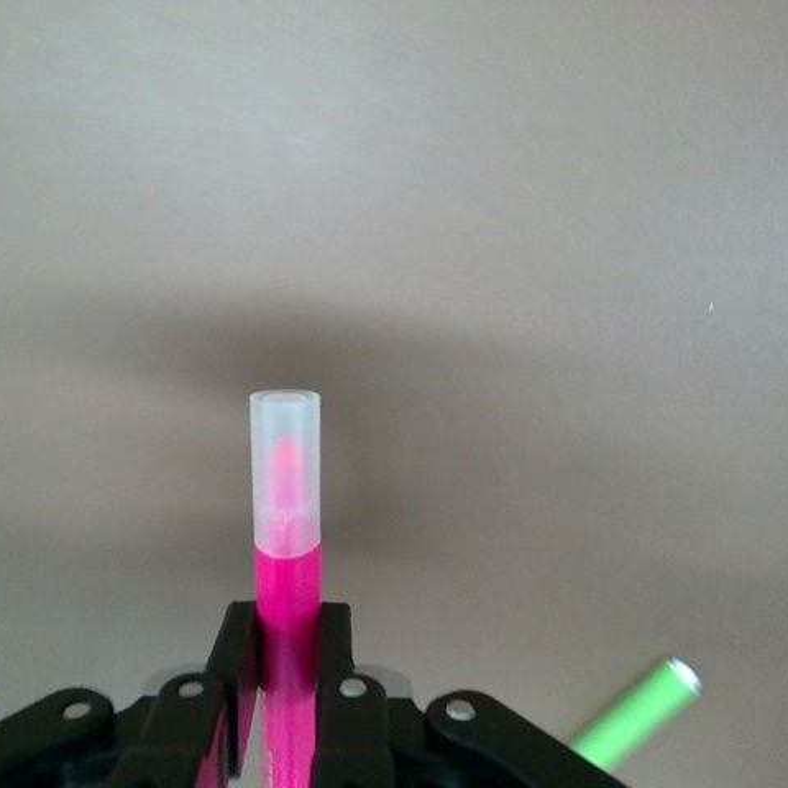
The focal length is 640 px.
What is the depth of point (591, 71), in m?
0.24
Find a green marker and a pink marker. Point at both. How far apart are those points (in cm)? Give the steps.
Green marker: at (670, 688), depth: about 31.0 cm
Pink marker: at (286, 417), depth: about 13.9 cm
Difference in the image plane: about 22.5 cm
Depth difference = 31.0 - 13.9 = 17.1 cm
Straight-line distance = sqrt(difference in the image plane^2 + depth difference^2) = sqrt(22.5^2 + 17.1^2) = 28.3 cm
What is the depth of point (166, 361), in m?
0.26
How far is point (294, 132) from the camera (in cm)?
23.7
